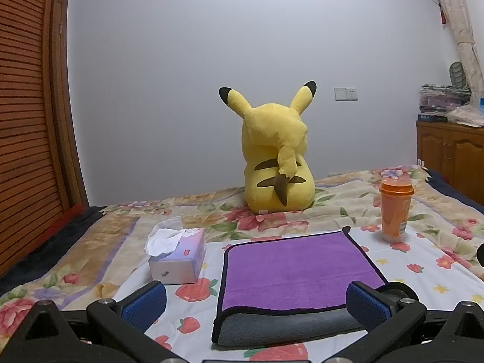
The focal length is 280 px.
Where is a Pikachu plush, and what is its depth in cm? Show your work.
Location: (276, 154)
Endpoints: (268, 103), (275, 212)
Apparent size = √((275 - 268)² + (212 - 103)²) = 109 px
True size ≈ 35.1 cm
Distance from the camera = focal length · true size / apparent size = 280 · 35.1 / 109 = 90.2 cm
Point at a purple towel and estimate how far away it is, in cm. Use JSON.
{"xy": [298, 271], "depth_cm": 52.0}
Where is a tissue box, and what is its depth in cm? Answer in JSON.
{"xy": [177, 255], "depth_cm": 50.4}
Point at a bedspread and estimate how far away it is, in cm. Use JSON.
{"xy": [443, 259], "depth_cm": 48.5}
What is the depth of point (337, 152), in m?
1.89
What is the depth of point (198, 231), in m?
0.61
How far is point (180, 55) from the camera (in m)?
1.59
